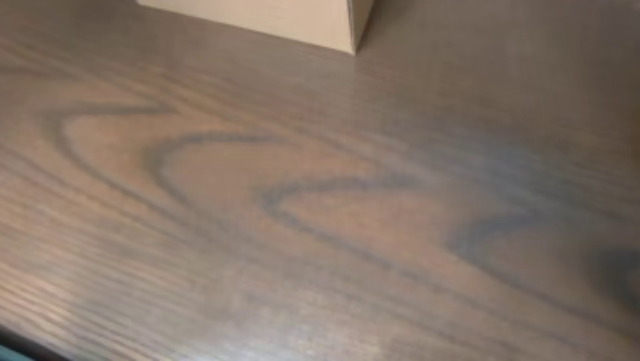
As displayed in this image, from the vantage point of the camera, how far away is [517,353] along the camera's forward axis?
14.25 inches

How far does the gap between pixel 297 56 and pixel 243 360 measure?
9.14 inches

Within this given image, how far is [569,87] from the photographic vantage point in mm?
416

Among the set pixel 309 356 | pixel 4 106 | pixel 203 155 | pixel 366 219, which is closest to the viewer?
pixel 309 356

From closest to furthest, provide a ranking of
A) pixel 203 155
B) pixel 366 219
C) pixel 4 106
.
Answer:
pixel 366 219
pixel 203 155
pixel 4 106

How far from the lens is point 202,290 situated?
0.394 m

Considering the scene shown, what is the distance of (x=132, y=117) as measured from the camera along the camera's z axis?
443mm

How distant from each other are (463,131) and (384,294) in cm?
13.1

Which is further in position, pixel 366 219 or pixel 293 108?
pixel 293 108

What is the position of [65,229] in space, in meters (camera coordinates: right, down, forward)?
(-0.195, 0.038, 0.418)

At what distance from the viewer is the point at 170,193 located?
1.375 ft

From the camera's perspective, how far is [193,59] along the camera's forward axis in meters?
0.454

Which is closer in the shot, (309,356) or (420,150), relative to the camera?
(309,356)

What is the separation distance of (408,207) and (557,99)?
134 mm

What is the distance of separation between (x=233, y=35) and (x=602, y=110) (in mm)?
283

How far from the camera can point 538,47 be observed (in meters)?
0.428

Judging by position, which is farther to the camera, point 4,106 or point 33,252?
point 4,106

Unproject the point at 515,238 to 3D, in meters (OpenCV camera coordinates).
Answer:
(0.132, 0.040, 0.385)

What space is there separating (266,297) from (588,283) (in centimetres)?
21.4

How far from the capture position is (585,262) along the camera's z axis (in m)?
0.376

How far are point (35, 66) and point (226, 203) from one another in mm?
213

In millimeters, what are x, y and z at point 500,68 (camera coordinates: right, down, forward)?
(133, -82, 426)

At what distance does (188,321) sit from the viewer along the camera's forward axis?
15.25 inches
